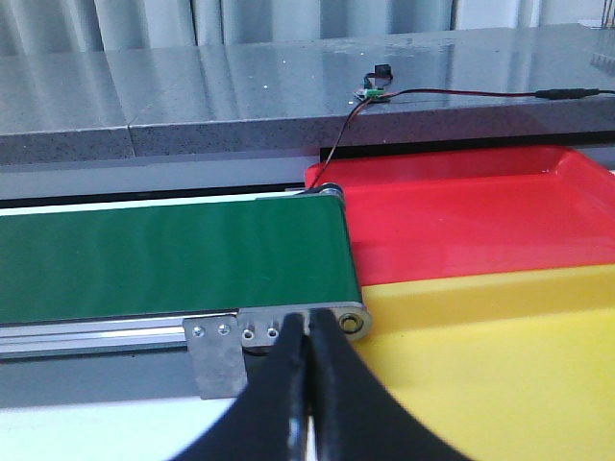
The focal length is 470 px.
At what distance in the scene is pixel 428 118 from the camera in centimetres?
54.2

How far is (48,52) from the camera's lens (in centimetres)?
112.4

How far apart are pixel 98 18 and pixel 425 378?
1.098 m

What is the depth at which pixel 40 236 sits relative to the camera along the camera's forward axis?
385mm

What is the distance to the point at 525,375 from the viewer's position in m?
0.316

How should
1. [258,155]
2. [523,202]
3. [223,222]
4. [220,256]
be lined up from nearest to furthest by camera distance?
1. [220,256]
2. [223,222]
3. [523,202]
4. [258,155]

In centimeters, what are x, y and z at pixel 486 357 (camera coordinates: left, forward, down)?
(-12.6, 33.1, 9.6)

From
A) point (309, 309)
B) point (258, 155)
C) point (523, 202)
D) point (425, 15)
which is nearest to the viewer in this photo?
point (309, 309)

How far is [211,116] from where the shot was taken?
1.848ft

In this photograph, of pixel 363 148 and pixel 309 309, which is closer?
pixel 309 309

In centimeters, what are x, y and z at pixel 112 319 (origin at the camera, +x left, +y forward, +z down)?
(11.7, 29.0, 6.1)

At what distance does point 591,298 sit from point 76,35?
1.143m

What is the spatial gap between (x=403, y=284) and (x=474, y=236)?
149mm

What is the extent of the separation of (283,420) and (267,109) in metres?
0.538

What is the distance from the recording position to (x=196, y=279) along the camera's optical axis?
320 millimetres

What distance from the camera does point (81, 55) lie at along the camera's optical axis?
1018 mm

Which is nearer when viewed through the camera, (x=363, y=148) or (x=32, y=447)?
(x=32, y=447)

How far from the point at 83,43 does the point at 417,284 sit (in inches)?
41.18

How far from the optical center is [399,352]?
340 mm

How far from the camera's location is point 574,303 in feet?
1.201

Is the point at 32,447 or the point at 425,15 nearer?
the point at 32,447

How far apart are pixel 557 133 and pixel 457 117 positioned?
0.406ft

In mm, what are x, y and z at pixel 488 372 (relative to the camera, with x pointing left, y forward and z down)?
(-123, 319, 102)
